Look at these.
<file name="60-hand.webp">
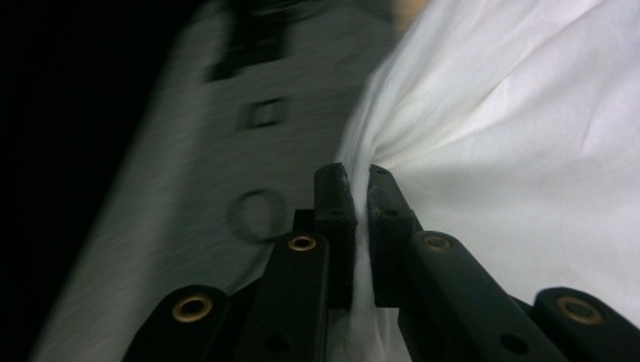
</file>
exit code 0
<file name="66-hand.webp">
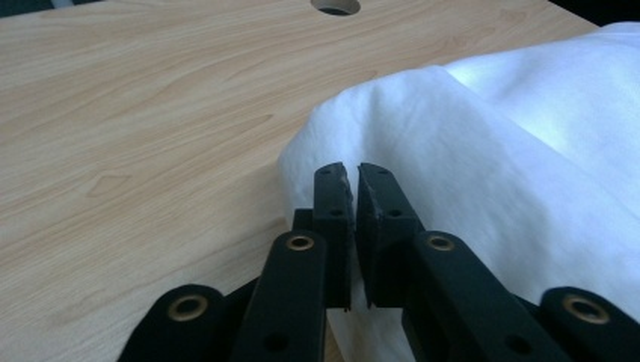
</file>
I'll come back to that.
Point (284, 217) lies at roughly 6.8 inches from the camera.
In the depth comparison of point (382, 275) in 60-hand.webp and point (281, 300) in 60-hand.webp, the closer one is point (281, 300) in 60-hand.webp.
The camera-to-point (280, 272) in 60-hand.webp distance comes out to 2.5 inches.
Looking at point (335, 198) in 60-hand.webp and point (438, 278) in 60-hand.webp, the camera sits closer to point (438, 278) in 60-hand.webp.
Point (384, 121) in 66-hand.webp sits 4.6 inches from the camera.
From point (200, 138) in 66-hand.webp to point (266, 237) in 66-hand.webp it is 3.2 inches.
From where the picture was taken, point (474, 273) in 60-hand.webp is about 2.5 inches away.
